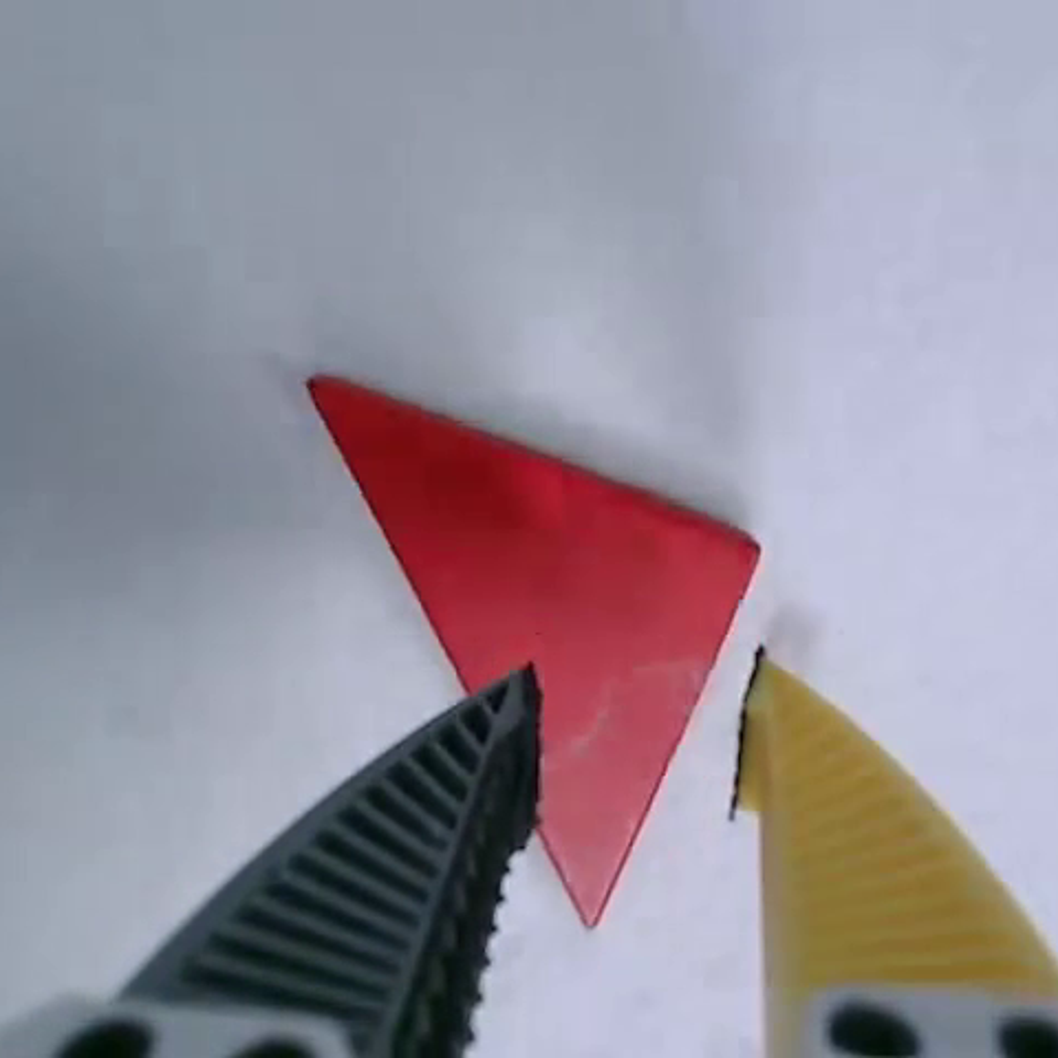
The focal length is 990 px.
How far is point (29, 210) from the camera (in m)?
0.137
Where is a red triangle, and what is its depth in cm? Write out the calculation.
Pixel: (545, 563)
Edge pixels: (447, 654), (708, 519)
Size in the image = sqrt((708 - 447)**2 + (654 - 519)**2) = 294 px
True size ~ 4.7 cm
Distance from the camera = focal length * true size / size in the image = 990 * 4.7 / 294 = 15.8 cm
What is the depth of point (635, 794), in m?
0.168
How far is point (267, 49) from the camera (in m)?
0.134
